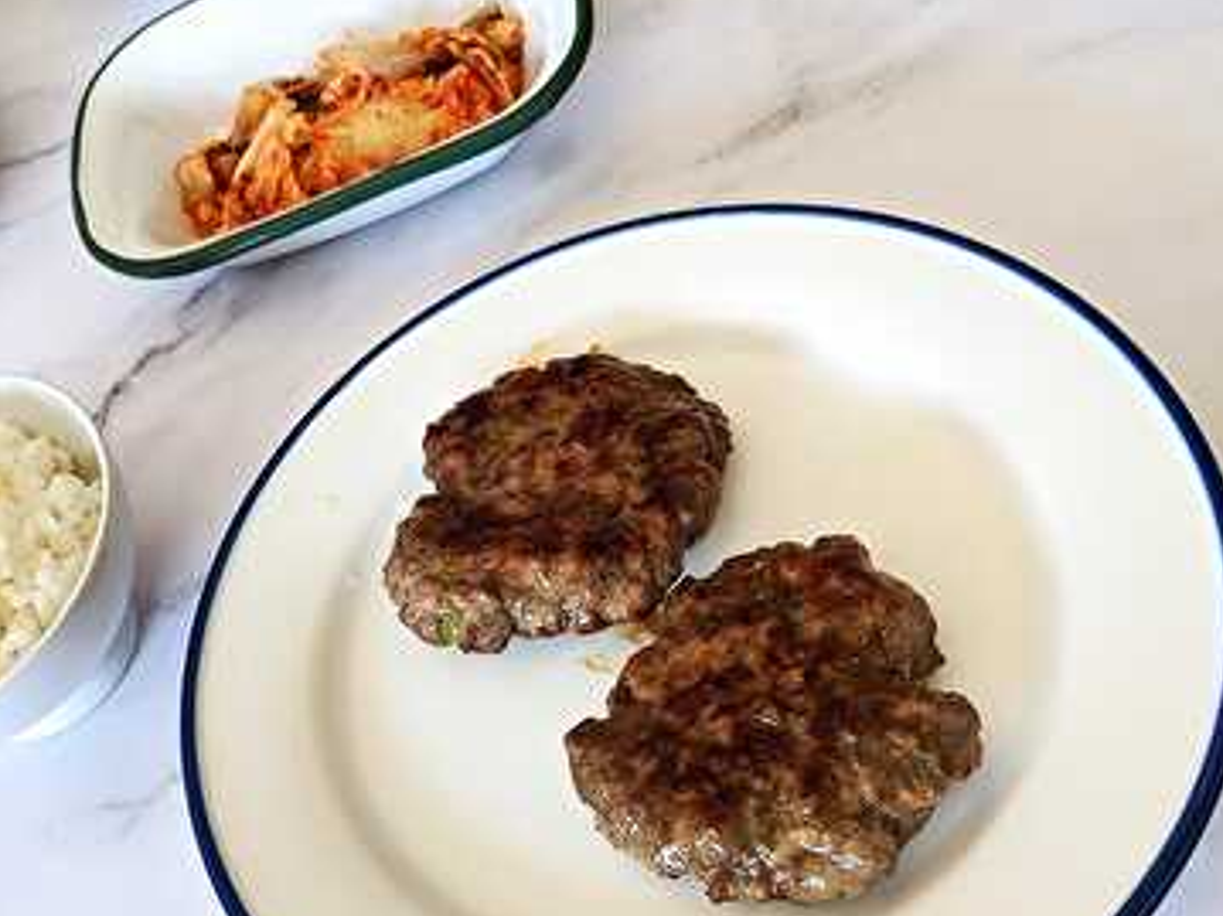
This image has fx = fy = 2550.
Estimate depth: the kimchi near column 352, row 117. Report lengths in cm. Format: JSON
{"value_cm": 80}

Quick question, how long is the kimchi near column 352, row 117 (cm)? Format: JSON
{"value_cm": 12}

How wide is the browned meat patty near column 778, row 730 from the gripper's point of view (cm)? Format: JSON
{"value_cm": 9}

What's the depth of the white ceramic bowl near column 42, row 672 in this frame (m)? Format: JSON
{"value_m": 0.68}

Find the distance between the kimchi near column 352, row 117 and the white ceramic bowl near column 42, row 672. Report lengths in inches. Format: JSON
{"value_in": 9}

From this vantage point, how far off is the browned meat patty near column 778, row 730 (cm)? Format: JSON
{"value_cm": 62}

